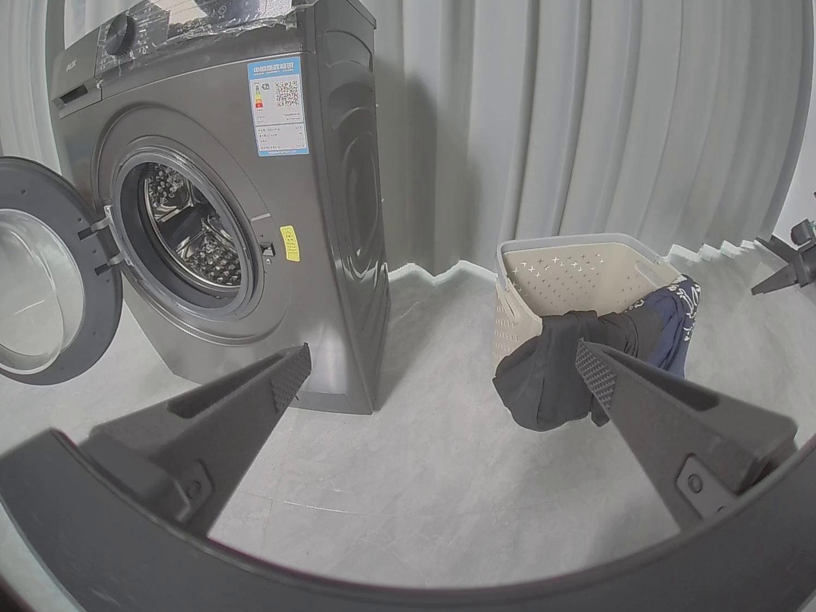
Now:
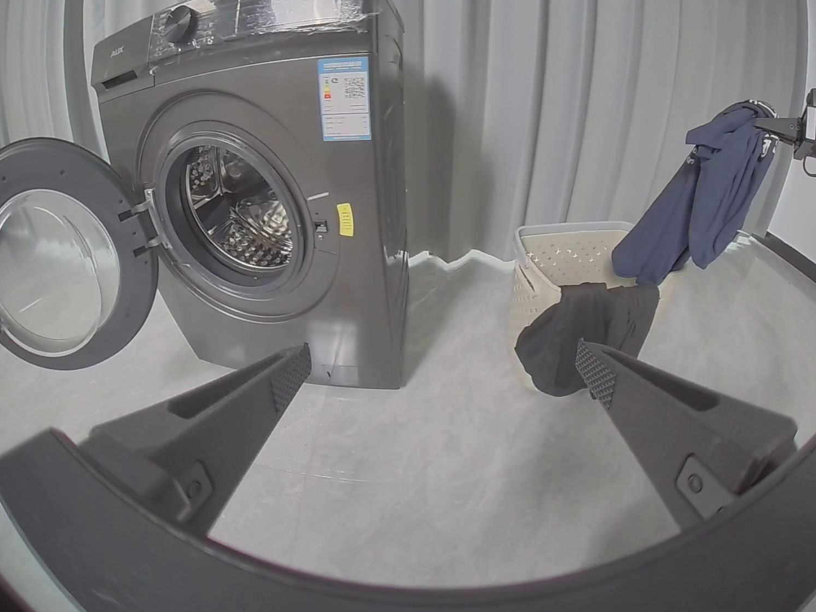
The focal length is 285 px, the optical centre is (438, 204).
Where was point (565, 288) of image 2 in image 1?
[547, 319]
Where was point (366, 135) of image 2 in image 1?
[303, 148]
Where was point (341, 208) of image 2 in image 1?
[284, 231]
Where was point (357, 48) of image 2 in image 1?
[288, 47]
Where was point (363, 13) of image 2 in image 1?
[292, 6]
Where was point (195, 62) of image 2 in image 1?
[134, 73]
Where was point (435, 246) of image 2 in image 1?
[421, 257]
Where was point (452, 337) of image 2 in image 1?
[433, 357]
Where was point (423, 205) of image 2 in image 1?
[406, 213]
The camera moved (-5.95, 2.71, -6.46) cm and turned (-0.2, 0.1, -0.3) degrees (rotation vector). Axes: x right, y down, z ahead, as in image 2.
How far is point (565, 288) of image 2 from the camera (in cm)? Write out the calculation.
In image 1: (547, 319)
Lens distortion: too large to triangulate
Depth ~ 46.4 cm
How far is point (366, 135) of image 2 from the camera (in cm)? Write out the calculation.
In image 1: (303, 148)
Lens distortion: too large to triangulate
Depth ~ 37.4 cm
